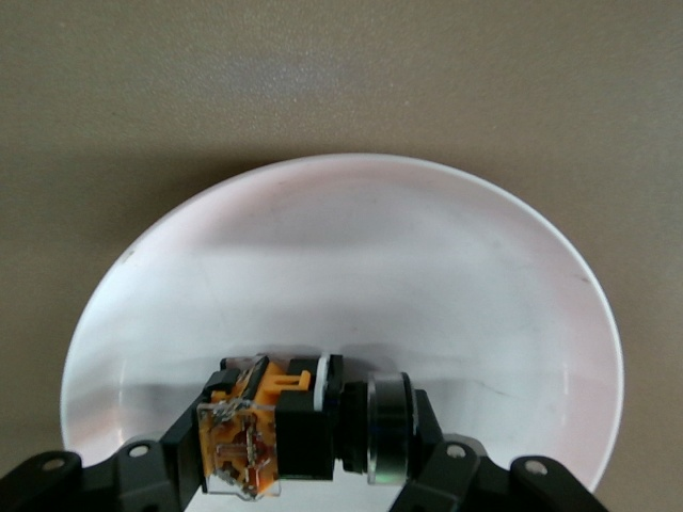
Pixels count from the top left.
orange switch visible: Y
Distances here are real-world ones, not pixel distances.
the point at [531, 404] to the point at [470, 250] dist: 65 mm
